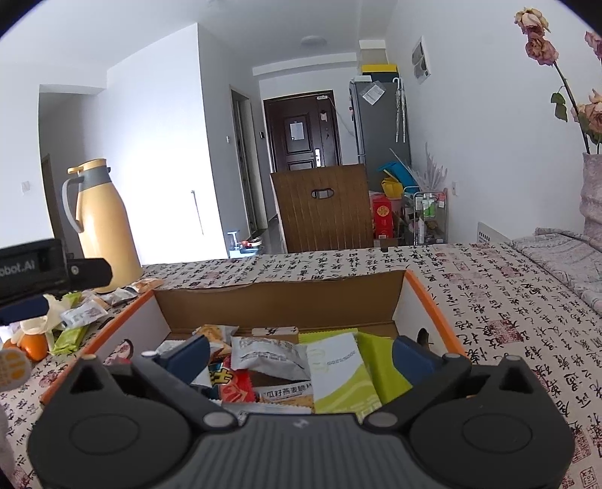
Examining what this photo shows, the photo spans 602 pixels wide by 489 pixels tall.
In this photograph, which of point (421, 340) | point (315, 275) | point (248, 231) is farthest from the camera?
point (248, 231)

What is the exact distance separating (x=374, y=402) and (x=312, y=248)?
3.273 feet

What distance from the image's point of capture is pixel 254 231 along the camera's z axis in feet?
12.316

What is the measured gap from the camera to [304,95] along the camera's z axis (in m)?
3.996

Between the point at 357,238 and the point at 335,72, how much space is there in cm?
407.0

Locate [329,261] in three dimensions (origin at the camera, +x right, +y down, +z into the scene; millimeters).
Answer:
(54, -21, 551)

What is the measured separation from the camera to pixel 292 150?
441.2 centimetres

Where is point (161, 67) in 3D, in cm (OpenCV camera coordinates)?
(-148.9, -217.2, 209.8)

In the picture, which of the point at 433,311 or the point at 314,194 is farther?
the point at 314,194

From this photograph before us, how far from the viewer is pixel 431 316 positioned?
0.719 feet

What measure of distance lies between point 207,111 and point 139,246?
174.2cm

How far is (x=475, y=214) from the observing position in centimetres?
133.2

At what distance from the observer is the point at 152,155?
2499mm

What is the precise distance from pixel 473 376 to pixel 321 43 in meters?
4.309

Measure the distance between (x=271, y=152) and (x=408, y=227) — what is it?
128.11 inches

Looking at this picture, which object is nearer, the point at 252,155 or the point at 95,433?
the point at 95,433

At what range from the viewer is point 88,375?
6.4cm

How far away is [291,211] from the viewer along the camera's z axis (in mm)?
1093

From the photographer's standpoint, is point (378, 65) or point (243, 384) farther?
point (378, 65)

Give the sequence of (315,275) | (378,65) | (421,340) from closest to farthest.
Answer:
(421,340) < (315,275) < (378,65)

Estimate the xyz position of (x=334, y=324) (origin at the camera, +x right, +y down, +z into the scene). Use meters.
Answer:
(0.039, 0.063, 0.333)

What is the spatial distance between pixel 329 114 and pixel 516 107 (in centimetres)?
392.8

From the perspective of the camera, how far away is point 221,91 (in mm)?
2626
